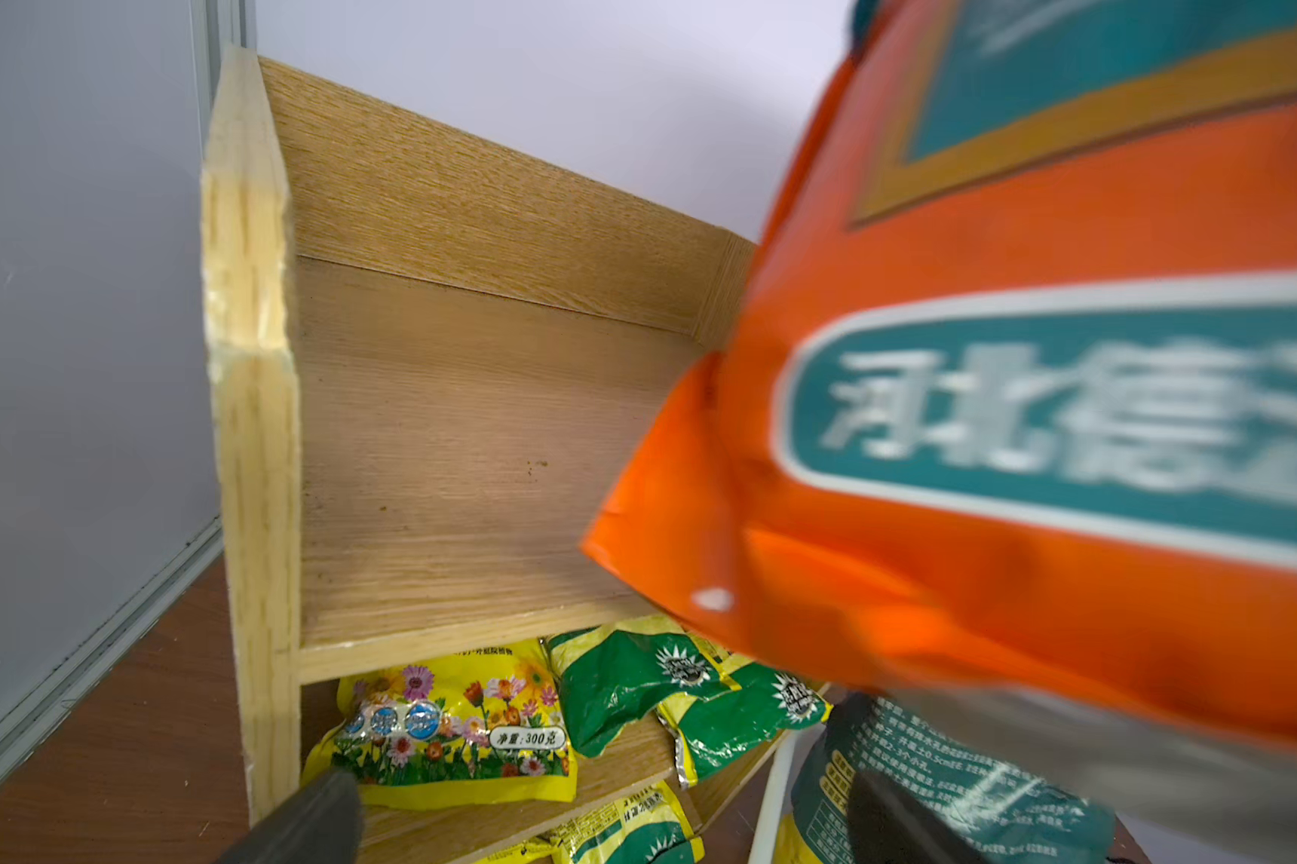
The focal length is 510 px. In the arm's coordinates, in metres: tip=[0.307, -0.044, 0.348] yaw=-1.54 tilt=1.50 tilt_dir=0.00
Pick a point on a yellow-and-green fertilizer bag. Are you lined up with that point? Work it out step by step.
Yellow-and-green fertilizer bag: pixel (452, 733)
Where the gripper would land if it went straight down: (573, 799)
Offset right in the picture ≈ -0.019 m
Offset up in the picture ≈ 0.088 m
Picture right, in the arm's axes = (cos(yaw), sin(yaw)) = (cos(-1.54), sin(-1.54)) = (0.031, -1.000)
Picture up, in the arm's axes = (-sin(yaw), cos(yaw)) = (1.000, 0.031)
Move = offset right × picture right + offset up × picture up = -0.019 × (0.031, -1.000) + 0.088 × (1.000, 0.031) = (0.087, 0.022) m
Target = tip + move = (0.307, -0.044) + (0.087, 0.022) = (0.394, -0.022) m
Distance to move = √(0.087² + 0.022²) = 0.090 m
Lined up (within 0.02 m)? 0.090 ≥ 0.02, so no
